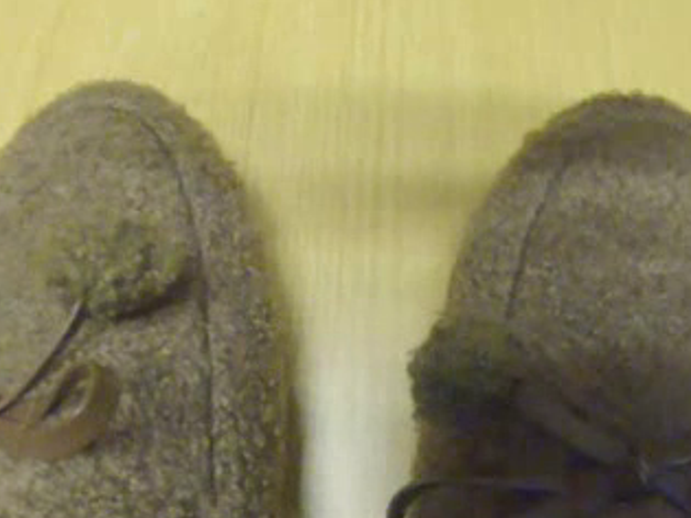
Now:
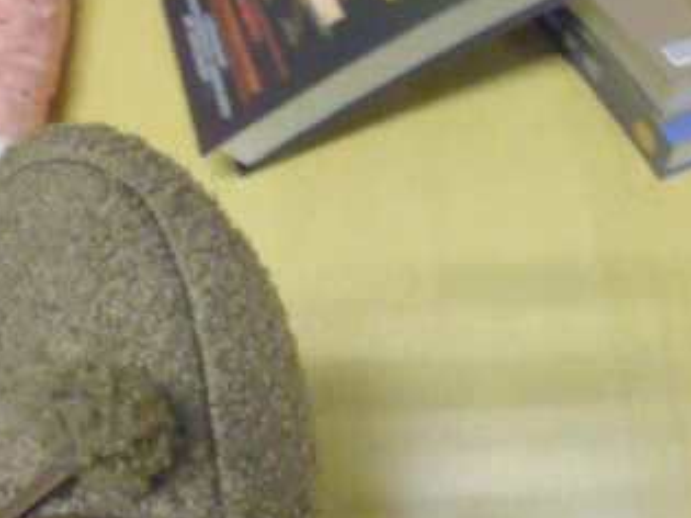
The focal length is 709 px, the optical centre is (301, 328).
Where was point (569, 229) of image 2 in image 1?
[688, 58]
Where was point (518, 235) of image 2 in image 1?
[612, 50]
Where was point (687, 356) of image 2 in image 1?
out of view
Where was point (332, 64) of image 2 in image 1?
out of view
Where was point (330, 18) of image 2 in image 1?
out of view
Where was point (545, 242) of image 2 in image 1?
[652, 67]
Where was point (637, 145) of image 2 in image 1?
out of view
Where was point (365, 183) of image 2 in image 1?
out of view
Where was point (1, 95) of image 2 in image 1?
out of view
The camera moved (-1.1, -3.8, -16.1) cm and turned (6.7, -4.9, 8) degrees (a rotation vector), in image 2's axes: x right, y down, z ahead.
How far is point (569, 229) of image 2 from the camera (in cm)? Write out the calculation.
Same point in image 1: (688, 58)
Lens distortion: too large to triangulate
Depth by eye ≈ 35.6 cm
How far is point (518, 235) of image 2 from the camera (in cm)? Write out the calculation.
Same point in image 1: (612, 50)
Lens distortion: too large to triangulate
Depth by eye ≈ 36.1 cm
